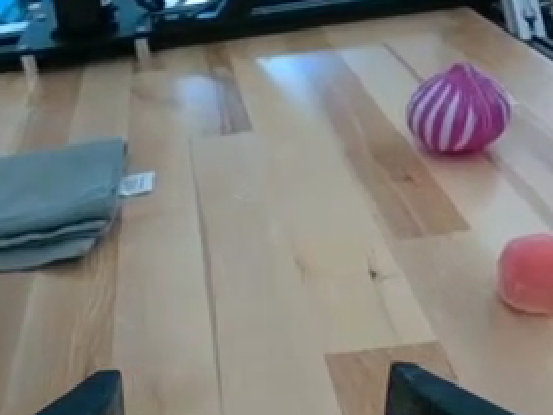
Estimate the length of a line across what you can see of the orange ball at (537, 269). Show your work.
Actual size ≈ 3.2 cm
Opposite edges: (537, 234), (537, 314)
Apparent size = 314 - 234 = 80 px
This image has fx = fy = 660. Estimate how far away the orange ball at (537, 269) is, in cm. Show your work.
Depth = focal length × actual size / apparent size = 660 × 3.2 / 80 = 26.4 cm
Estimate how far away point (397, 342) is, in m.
0.271
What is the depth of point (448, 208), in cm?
34.8
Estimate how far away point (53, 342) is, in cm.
29.8
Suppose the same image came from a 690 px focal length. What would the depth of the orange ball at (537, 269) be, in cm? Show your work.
Depth = focal length × actual size / apparent size = 690 × 3.2 / 80 = 27.6 cm
